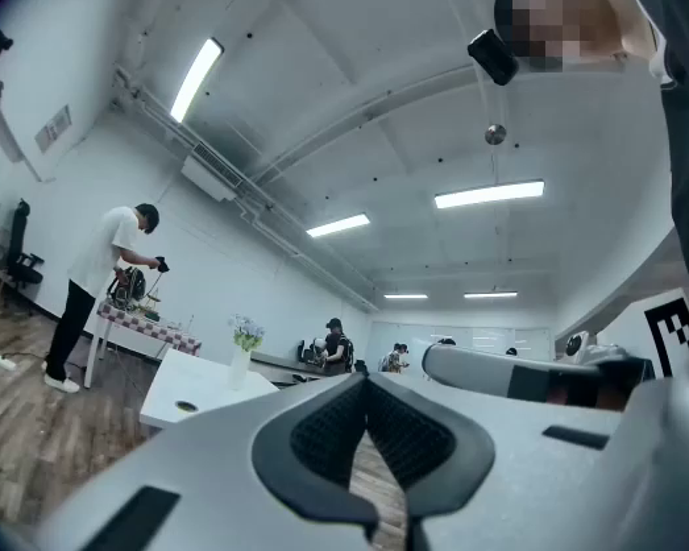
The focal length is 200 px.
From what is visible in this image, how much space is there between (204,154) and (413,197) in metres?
3.156

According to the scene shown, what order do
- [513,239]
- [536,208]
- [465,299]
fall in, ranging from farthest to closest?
[465,299], [513,239], [536,208]

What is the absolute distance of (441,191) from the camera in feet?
8.926

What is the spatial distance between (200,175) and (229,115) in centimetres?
96.9

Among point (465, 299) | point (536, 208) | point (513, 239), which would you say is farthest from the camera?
point (465, 299)

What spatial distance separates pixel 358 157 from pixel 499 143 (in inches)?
74.12

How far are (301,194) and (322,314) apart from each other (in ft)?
9.476

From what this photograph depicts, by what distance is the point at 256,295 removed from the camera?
3727 millimetres

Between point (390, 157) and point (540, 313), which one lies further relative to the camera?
point (540, 313)

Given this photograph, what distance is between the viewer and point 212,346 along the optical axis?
10.001ft

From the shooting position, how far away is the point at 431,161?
7.633 ft

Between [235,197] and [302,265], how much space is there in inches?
84.56

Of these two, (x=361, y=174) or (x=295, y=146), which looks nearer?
(x=295, y=146)

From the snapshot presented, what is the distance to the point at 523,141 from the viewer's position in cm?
156.5

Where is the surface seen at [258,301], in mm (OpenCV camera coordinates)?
(-1679, 496, 3767)

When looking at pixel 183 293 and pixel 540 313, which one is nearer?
pixel 183 293

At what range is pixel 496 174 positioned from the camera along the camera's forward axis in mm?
1641

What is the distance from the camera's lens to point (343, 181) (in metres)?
3.080

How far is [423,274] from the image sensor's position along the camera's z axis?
507.8 cm

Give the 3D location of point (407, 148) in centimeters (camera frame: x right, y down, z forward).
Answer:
(79.4, -167.8, 226.7)

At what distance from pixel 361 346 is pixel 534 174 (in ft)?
20.115

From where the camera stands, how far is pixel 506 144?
1.698 metres

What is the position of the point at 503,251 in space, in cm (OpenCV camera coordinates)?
(333.3, -53.6, 341.1)
